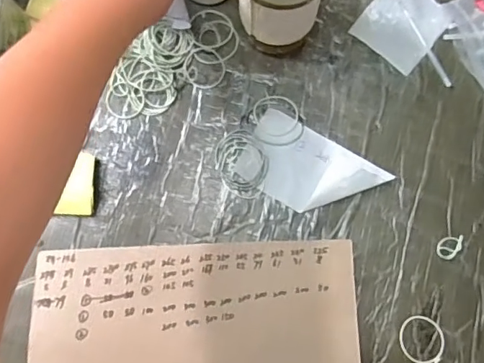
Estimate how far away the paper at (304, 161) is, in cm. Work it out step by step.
Opposite edges: (268, 108), (393, 179)
Actual size: about 14.9 cm
Size in pixels = sqrt((393 - 268)^2 + (179 - 108)^2) = 144 px
Focal length: about 490 px
Distance from the camera = focal length * actual size / size in pixels = 490 * 14.9 / 144 = 50.7 cm
